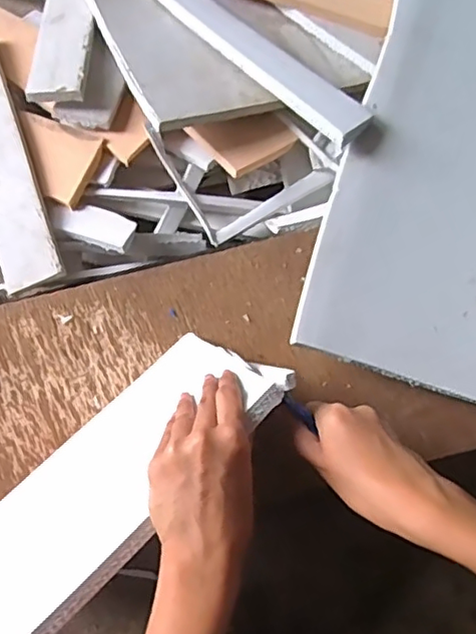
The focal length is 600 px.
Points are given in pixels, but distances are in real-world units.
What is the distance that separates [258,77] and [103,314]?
0.264m

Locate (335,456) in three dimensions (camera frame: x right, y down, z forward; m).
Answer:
(0.064, 0.092, 0.400)

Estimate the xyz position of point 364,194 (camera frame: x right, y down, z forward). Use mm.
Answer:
(111, -108, 537)

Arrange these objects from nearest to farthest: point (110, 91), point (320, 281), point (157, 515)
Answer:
point (157, 515) → point (320, 281) → point (110, 91)

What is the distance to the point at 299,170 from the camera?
60.5 centimetres

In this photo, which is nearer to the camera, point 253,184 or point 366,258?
point 366,258

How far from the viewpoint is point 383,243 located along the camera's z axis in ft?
1.749

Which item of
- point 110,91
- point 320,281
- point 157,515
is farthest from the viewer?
point 110,91

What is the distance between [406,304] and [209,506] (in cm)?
26.0

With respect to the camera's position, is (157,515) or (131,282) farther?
(131,282)

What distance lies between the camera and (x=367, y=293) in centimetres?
52.0

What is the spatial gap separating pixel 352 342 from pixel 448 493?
0.166 metres

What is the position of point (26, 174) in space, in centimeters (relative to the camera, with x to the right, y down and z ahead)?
(-20.3, -13.6, 56.7)

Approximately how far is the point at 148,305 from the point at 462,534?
1.041ft

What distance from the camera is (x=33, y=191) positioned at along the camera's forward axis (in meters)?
0.561

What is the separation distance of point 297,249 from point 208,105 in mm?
153

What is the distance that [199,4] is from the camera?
59.3cm

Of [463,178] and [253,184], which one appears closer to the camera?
[463,178]

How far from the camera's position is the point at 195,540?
1.172 ft

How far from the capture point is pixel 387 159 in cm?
54.8

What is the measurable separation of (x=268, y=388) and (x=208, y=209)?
0.246m

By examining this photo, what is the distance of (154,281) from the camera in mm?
547

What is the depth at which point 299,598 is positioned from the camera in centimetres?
58.9
